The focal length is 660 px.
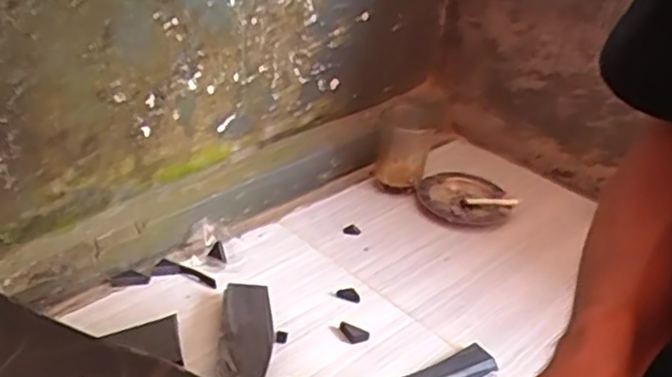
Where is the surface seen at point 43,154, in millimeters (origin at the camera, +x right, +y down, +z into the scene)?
(-269, -31, 609)

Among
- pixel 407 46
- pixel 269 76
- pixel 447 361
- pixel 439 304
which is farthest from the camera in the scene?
pixel 407 46

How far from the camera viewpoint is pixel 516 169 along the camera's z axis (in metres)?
0.929

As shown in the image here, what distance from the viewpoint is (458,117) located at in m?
1.004

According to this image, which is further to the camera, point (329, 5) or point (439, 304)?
point (329, 5)

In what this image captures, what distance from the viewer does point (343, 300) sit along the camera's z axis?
26.19 inches

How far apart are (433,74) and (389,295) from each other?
0.422 meters

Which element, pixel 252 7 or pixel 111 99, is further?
pixel 252 7

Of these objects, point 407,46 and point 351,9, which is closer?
point 351,9

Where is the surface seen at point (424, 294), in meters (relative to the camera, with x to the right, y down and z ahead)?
(0.092, 0.111, 0.690)

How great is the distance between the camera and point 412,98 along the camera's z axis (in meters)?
1.001

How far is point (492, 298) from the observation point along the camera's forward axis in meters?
0.695

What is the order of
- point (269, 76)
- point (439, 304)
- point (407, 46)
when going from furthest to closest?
point (407, 46)
point (269, 76)
point (439, 304)

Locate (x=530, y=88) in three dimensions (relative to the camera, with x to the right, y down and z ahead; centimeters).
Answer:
(26.6, -13.7, 90.6)

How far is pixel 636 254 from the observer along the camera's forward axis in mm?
334

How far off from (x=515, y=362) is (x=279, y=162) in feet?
1.240

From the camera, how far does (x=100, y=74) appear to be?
2.006 feet

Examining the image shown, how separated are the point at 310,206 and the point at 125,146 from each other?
0.237m

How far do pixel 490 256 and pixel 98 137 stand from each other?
44.5 centimetres

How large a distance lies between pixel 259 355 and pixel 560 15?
560mm

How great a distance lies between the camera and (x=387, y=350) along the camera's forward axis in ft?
2.027

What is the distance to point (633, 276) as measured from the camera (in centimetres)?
32.6

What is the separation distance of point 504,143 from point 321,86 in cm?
30.4
